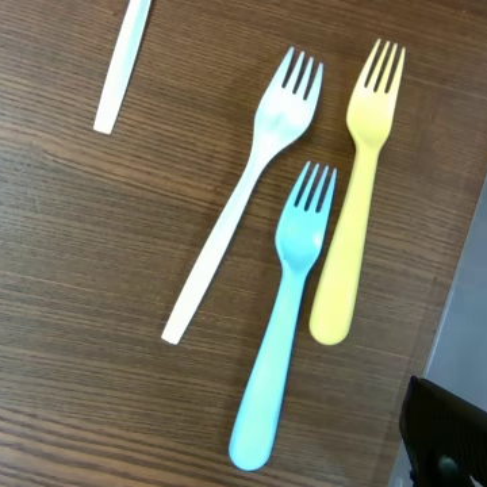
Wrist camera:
Query: Answer with one object name: which is closer to the gripper's fingertips, the white handle near (218, 241) or the pale-yellow plastic fork near (375, 94)?
Result: the white handle
Query: Which way along the image's horizontal axis does the white handle near (218, 241) need to go to meet the blue fork near (299, 236)? Reply with left or right.
Result: right
Query: In image coordinates, must the blue fork near (299, 236) move up or down to reach the white fork near (288, 103)?
Result: up
